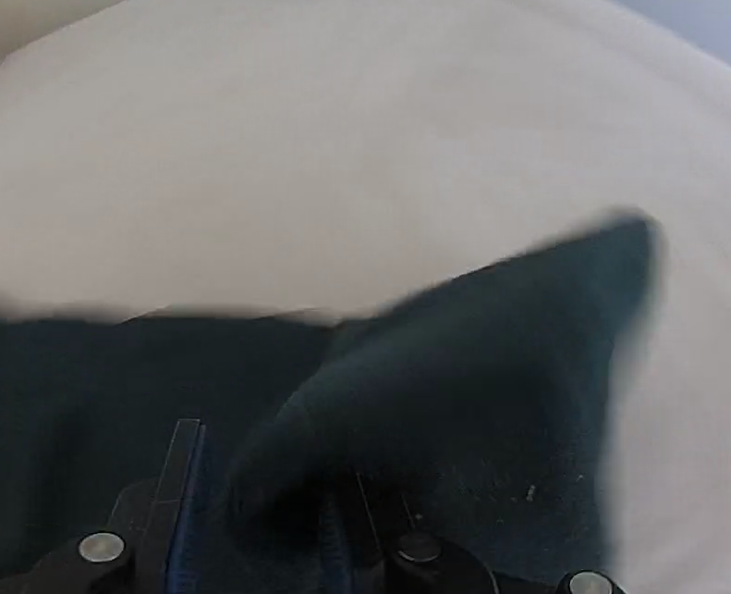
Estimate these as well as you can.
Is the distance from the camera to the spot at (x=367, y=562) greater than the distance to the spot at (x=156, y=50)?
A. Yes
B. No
B
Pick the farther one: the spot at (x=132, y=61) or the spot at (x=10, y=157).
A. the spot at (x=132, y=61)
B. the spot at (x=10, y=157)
A
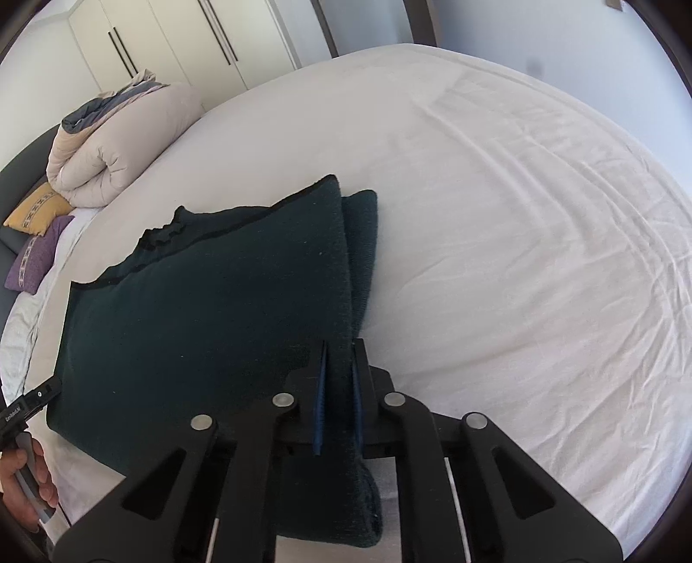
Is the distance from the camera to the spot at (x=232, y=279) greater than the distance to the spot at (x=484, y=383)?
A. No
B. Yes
B
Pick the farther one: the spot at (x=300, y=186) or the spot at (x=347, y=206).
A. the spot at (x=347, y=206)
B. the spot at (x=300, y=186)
B
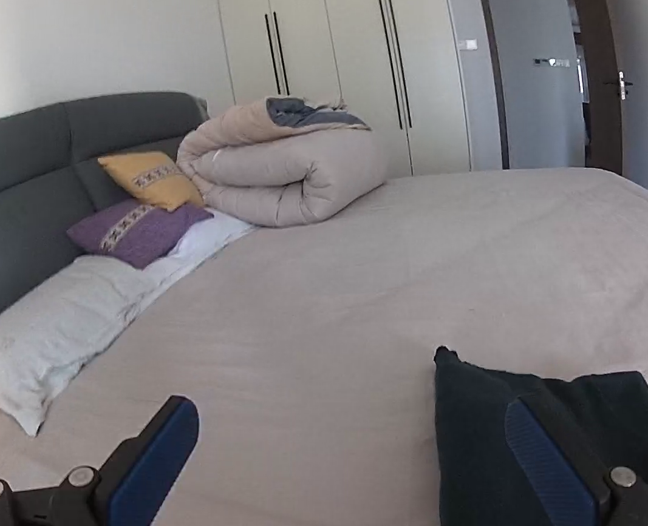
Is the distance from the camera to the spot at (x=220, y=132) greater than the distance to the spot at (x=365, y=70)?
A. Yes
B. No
B
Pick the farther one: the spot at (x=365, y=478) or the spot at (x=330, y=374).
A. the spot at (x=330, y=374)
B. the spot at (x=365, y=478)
A
